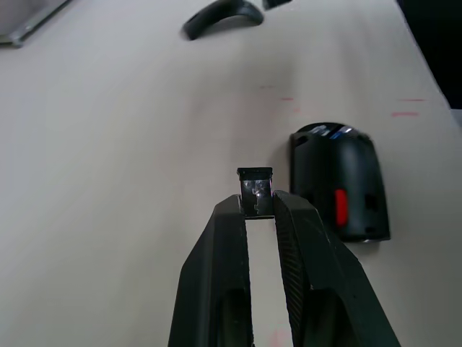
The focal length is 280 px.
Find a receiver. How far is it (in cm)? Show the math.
Location: (255, 192)
Edges: (255, 168), (256, 218)
Size in pixels = √((256 - 255)² + (218 - 168)²) = 50 px
Real size ≈ 1.8 cm
Depth = focal length · real size / size in pixels = 280 · 1.8 / 50 = 10.1 cm
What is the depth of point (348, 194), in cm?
16.8
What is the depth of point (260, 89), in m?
0.285
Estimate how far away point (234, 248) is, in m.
0.067
